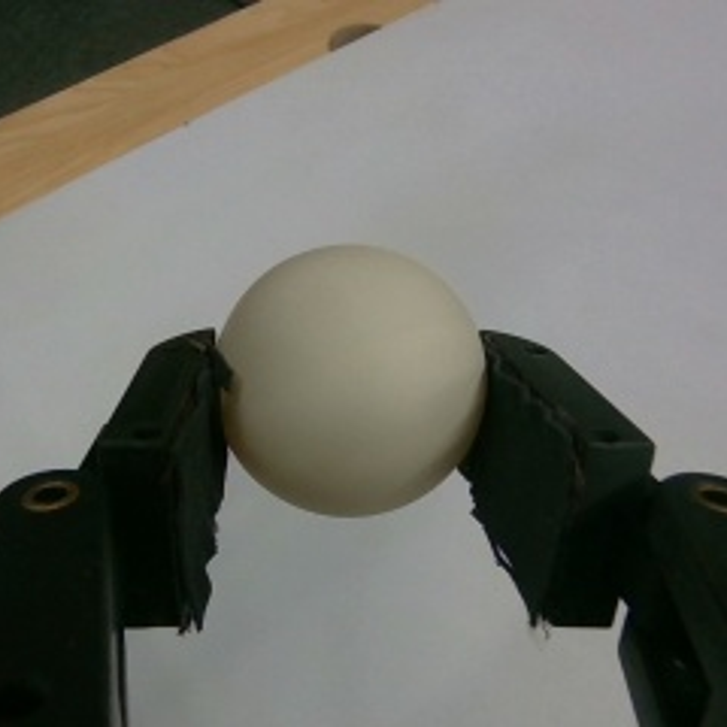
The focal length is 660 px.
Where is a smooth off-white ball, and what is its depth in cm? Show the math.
Pixel: (349, 343)
Edges: (234, 380), (483, 380)
Apparent size = 483 - 234 = 249 px
True size ≈ 3.5 cm
Depth = focal length × true size / apparent size = 660 × 3.5 / 249 = 9.3 cm
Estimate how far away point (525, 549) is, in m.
0.08
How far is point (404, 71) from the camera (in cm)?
39.8
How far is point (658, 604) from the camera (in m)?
0.07
